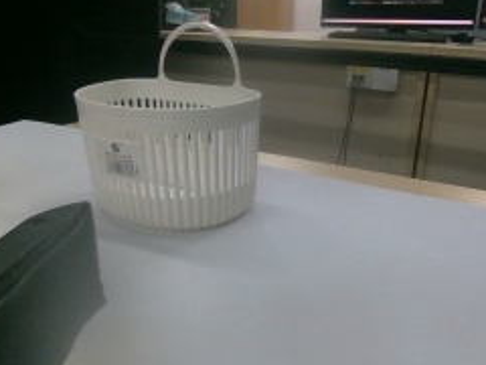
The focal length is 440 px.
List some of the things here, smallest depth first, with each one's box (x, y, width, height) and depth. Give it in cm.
white plastic basket: [75, 22, 186, 207]; 32.3 cm
white power outlet: [346, 65, 53, 26]; 145.8 cm

